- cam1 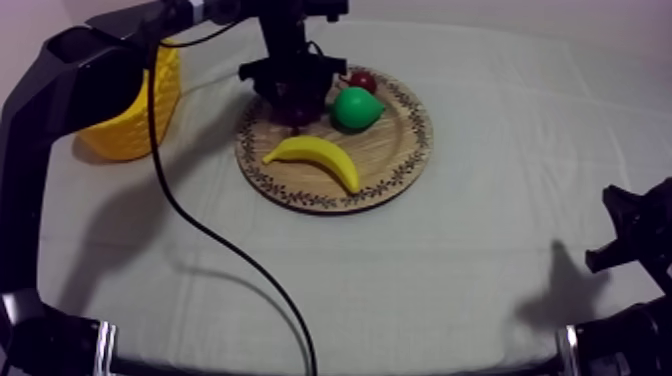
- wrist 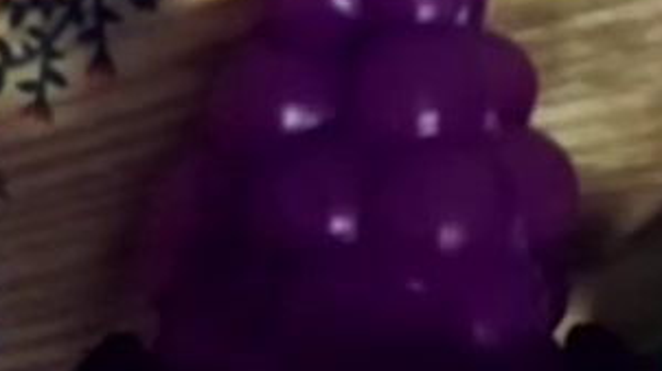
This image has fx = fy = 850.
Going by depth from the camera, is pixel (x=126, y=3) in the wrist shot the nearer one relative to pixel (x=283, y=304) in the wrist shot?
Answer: no
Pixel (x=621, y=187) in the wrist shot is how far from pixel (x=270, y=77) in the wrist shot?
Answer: It's about 82mm.
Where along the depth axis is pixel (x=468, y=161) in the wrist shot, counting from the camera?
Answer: 107mm.
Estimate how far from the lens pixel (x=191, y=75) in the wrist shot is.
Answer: Roughly 145mm from the viewpoint.
